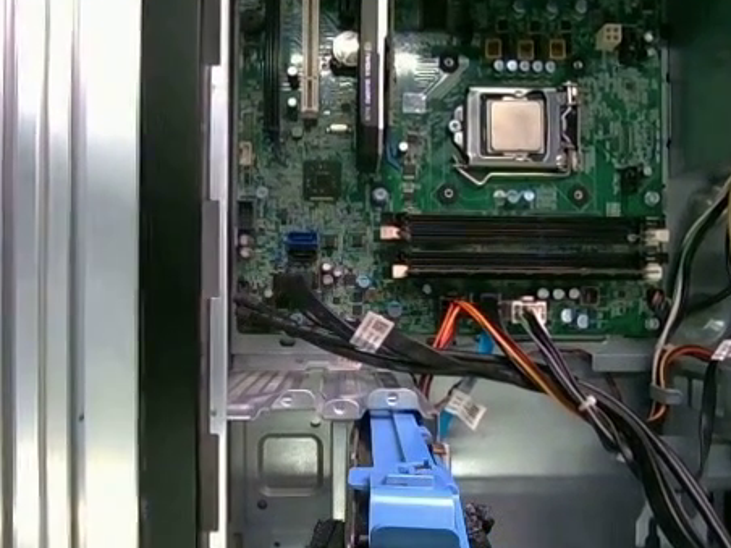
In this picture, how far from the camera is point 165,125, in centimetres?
20.3 cm
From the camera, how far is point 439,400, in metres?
0.326 m
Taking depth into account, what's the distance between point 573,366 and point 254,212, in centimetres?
20.4 cm
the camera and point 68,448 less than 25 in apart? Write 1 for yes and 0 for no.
1
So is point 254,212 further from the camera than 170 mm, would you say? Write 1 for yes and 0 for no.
1
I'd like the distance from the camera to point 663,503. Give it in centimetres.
26.5 cm
